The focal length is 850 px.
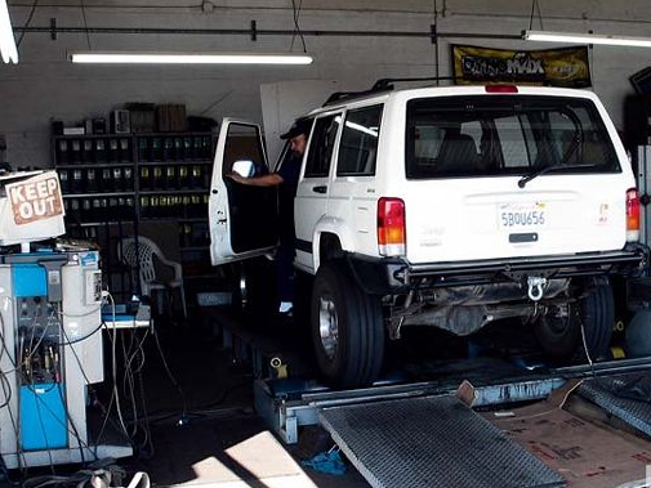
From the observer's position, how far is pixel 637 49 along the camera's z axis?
48.2 ft

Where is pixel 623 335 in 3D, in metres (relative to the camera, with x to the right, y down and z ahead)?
(2.49, 0.76, 7.12)

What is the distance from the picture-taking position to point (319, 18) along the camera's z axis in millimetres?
12862

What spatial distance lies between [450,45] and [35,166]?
6.60 metres

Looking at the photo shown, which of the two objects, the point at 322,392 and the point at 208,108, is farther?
the point at 208,108

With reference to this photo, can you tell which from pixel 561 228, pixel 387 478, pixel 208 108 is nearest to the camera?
pixel 387 478

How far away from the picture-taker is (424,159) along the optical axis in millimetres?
5255

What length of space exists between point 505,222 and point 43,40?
8.60 meters

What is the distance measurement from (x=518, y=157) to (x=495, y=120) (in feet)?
0.95

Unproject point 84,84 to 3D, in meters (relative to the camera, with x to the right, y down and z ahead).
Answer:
(-3.36, -2.23, 11.89)

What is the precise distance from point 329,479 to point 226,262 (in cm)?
294

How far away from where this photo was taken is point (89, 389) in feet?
19.9

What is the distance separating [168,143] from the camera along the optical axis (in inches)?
462

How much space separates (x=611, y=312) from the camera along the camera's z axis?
615 centimetres

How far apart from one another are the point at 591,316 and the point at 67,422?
365 centimetres

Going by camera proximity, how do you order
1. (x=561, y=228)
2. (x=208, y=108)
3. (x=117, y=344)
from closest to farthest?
(x=561, y=228) < (x=117, y=344) < (x=208, y=108)

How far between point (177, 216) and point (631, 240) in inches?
291

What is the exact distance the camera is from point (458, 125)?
5.42m

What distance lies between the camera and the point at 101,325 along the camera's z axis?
5.16 meters

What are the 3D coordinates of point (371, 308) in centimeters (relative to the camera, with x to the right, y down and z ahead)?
(30, 42, 549)

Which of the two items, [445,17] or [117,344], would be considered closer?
[117,344]

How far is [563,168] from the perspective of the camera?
537cm

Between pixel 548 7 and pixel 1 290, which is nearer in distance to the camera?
pixel 1 290
